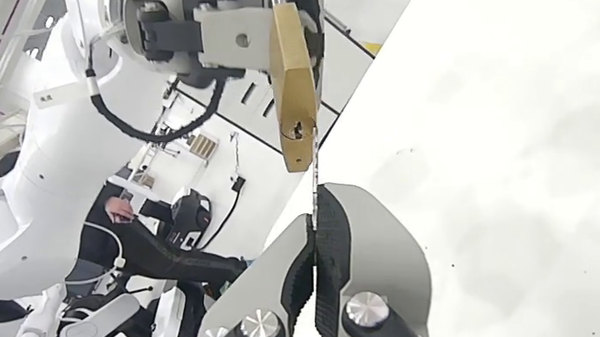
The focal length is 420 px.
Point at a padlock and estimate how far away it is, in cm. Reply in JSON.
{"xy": [290, 70], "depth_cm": 12.8}
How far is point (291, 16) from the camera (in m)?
0.138
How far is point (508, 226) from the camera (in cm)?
30.2
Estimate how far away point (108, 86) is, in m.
0.289
